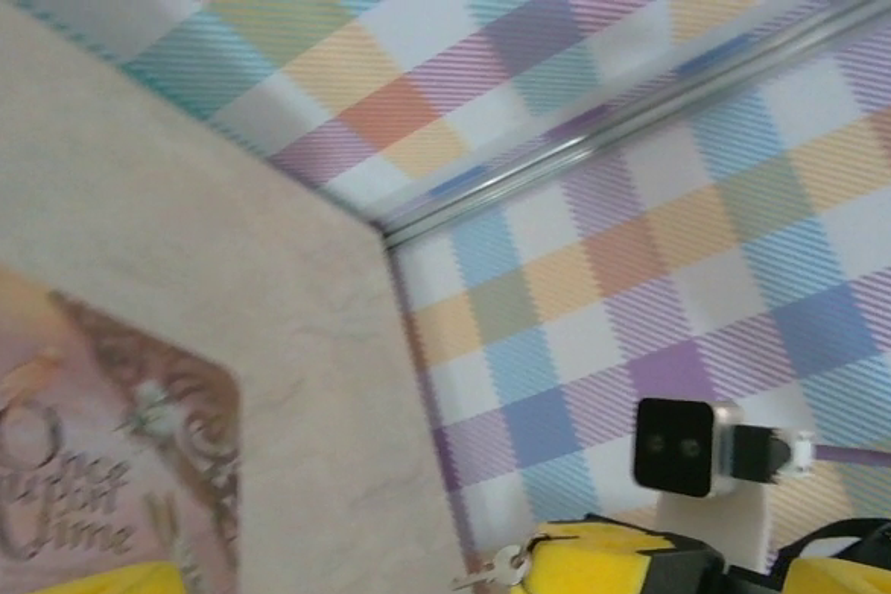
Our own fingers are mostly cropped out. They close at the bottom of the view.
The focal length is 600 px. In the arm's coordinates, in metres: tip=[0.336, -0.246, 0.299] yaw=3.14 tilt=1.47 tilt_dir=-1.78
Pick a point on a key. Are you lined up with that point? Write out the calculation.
Key: pixel (508, 565)
Where the gripper would land if lowered straight down: left of the image
Gap right in the image ≈ 0.084 m
Gap up in the image ≈ 0.062 m
Image right, in the arm's axes = (cos(yaw), sin(yaw)) = (cos(3.14), sin(3.14)) = (-1.000, 0.002)
Image up, in the arm's axes = (-sin(yaw), cos(yaw)) = (-0.002, -1.000)
Move = gap right × image right + gap up × image up = 0.084 × (-1.000, 0.002) + 0.062 × (-0.002, -1.000) = (-0.084, -0.062) m
New position = tip + move = (0.336, -0.246) + (-0.084, -0.062) = (0.252, -0.308) m
Distance to move = √((-0.084)² + (-0.062)²) = 0.104 m
Lined up (within 0.02 m)? 0.104 ≥ 0.02, so no
